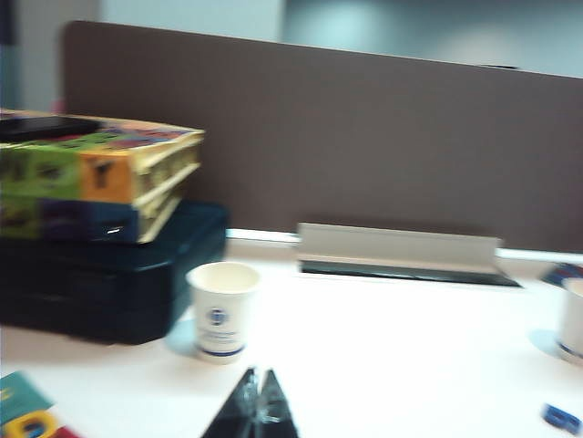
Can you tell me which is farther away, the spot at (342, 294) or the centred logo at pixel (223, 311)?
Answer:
The spot at (342, 294).
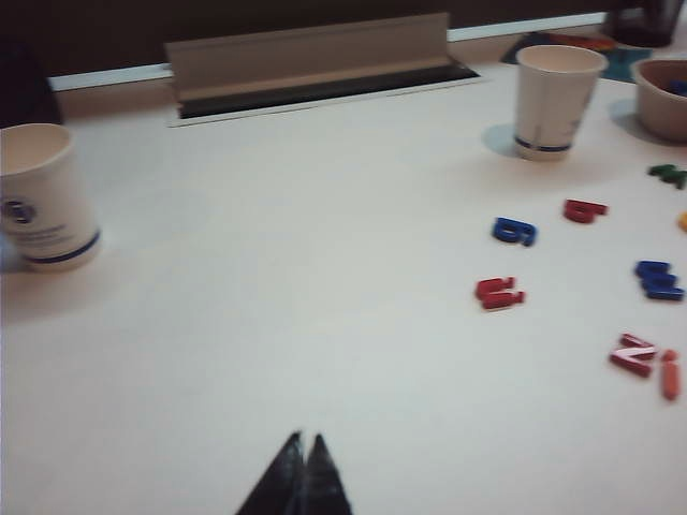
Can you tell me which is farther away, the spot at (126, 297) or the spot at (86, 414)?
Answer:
The spot at (126, 297).
